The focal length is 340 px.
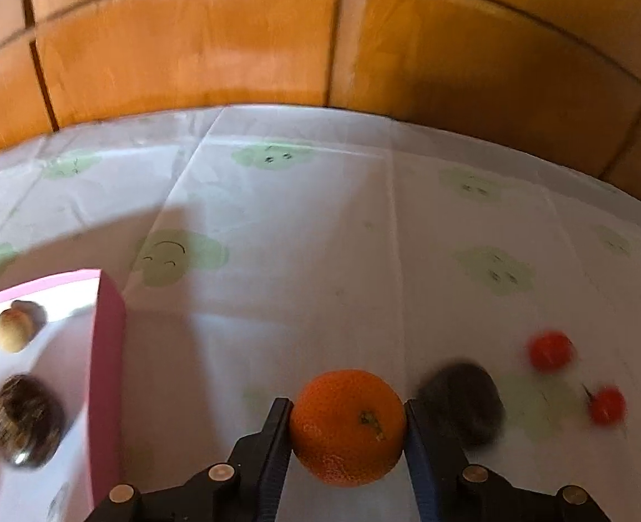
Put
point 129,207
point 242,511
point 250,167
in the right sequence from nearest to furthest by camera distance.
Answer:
point 242,511 → point 129,207 → point 250,167

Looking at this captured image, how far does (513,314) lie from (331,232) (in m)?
0.127

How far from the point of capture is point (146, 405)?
0.441ft

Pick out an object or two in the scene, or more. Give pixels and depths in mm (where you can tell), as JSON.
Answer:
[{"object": "white tablecloth", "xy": [326, 264], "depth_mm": 198}, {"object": "dark mottled fruit", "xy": [28, 422]}]

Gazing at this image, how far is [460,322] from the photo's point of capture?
7.14 inches

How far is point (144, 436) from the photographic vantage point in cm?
12.5

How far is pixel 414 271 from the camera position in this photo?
0.202 meters

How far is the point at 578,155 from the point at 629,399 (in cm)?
32.7

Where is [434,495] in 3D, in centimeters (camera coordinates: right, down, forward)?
(2.6, 5.3, 6.1)

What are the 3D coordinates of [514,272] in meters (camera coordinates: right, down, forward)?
(0.136, 0.004, 0.213)

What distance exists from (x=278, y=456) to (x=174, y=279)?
131 millimetres

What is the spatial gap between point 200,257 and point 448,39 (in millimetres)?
306

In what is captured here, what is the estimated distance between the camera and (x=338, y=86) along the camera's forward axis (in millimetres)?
333

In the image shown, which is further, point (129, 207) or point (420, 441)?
point (129, 207)

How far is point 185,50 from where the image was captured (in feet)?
0.961

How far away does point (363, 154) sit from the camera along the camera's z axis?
0.280m

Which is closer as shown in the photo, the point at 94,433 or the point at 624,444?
the point at 94,433

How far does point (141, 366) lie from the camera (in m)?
0.147
